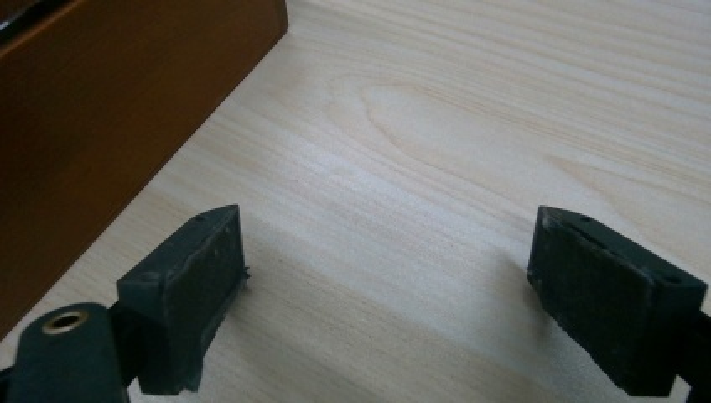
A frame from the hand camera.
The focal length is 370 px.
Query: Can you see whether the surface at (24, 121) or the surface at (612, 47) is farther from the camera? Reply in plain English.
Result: Of the surface at (24, 121) and the surface at (612, 47), the more remote from the camera is the surface at (612, 47).
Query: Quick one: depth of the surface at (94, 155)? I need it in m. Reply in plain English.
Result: Measured from the camera, the surface at (94, 155) is 0.10 m away.
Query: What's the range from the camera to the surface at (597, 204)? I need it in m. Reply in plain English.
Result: The z-distance from the camera to the surface at (597, 204) is 0.11 m.
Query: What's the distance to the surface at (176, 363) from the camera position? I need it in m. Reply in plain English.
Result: The camera is separated from the surface at (176, 363) by 0.06 m.
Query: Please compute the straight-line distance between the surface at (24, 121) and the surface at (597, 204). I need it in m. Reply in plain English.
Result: The 3D distance between the surface at (24, 121) and the surface at (597, 204) comes to 0.15 m.
